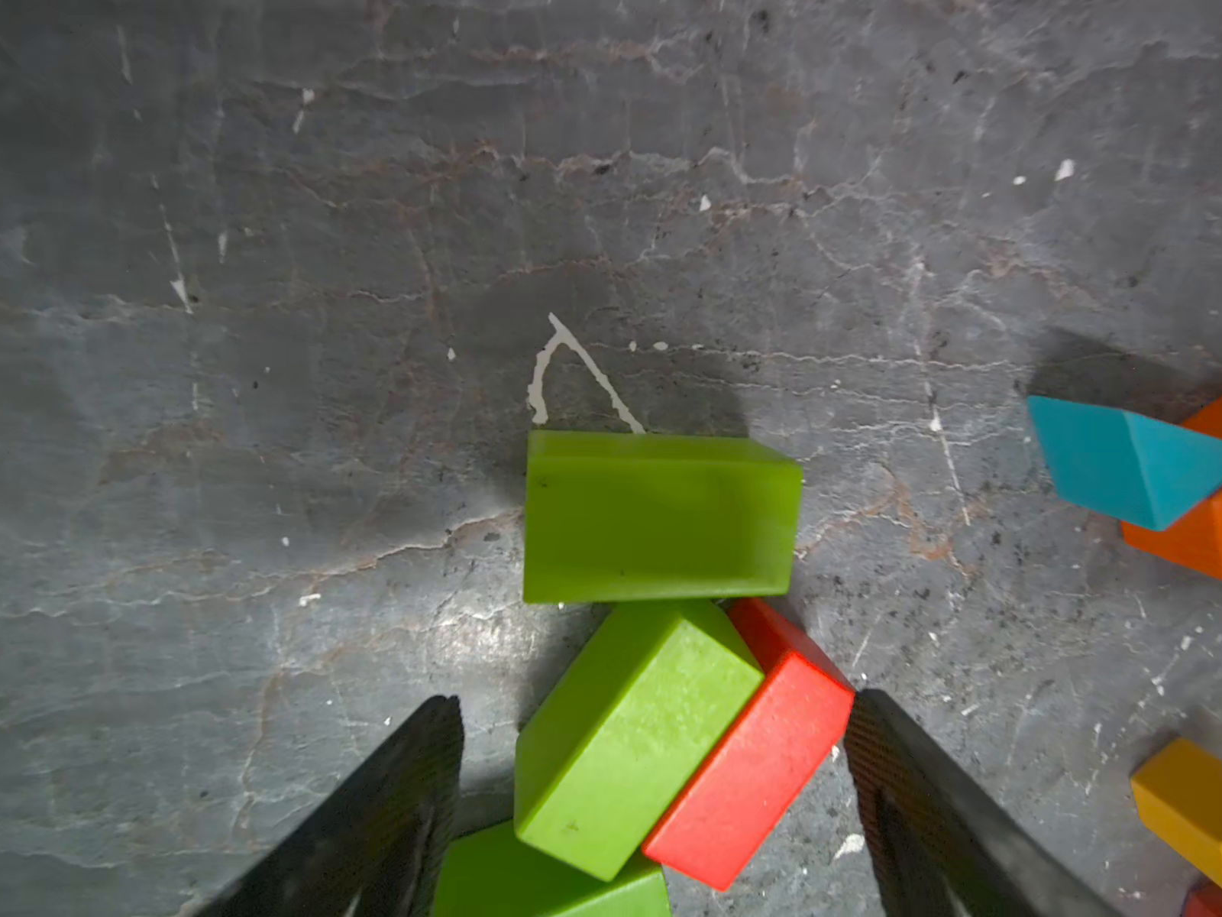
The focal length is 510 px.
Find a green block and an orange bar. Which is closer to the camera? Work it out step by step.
Green block: at (654, 517), depth ≈ 10.7 cm
Orange bar: at (1219, 545), depth ≈ 15.3 cm
Compare the depths: 10.7 < 15.3
Answer: green block
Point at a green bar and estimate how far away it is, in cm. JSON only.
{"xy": [501, 880], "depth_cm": 13.0}
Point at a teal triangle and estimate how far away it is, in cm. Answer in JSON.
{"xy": [1138, 469], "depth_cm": 13.9}
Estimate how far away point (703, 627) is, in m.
0.118
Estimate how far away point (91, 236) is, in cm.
10.1
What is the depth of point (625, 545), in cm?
10.7
